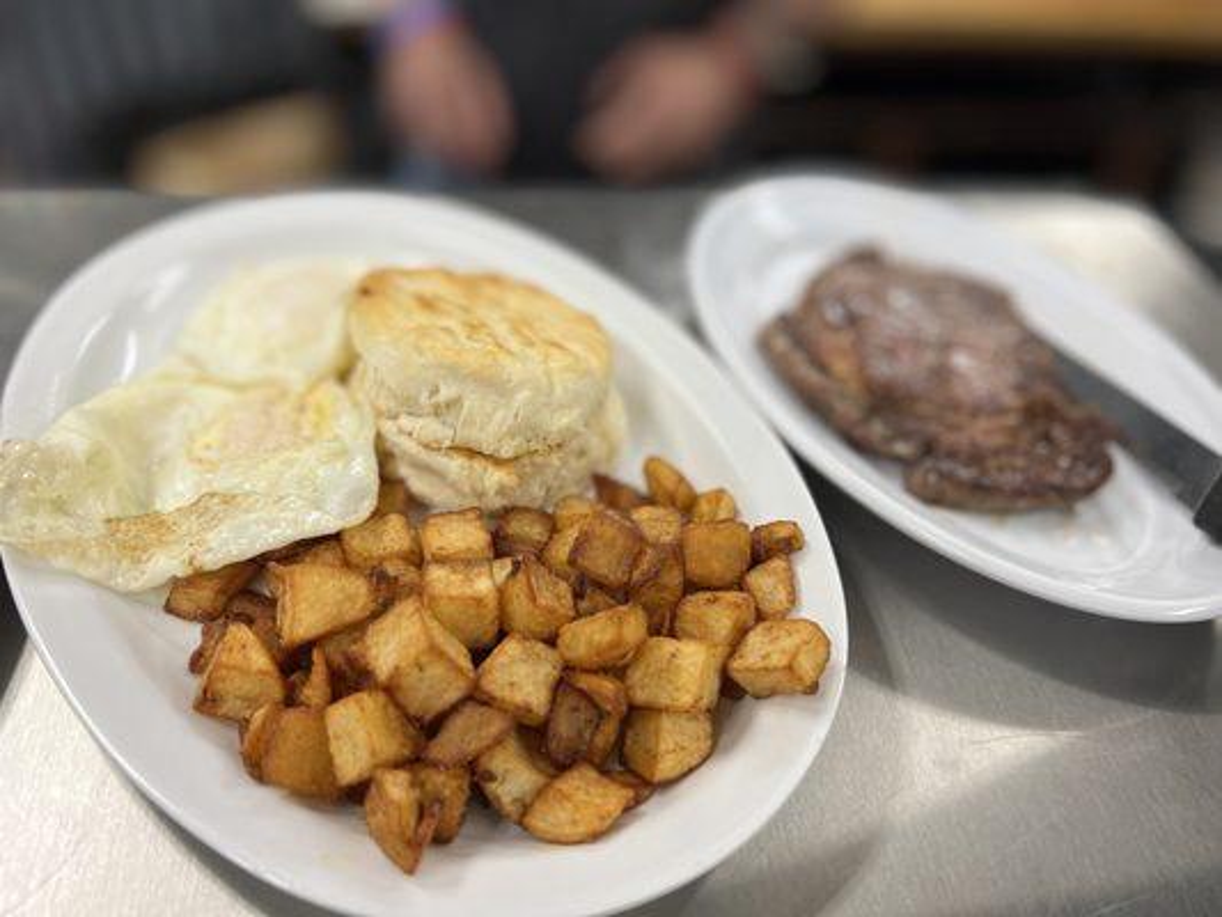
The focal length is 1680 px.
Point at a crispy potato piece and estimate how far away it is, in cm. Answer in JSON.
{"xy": [418, 661], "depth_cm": 48.6}
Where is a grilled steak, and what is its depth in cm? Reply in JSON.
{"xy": [941, 383], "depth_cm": 63.7}
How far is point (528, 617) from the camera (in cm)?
50.7
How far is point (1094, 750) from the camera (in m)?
0.555
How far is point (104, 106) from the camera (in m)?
0.934
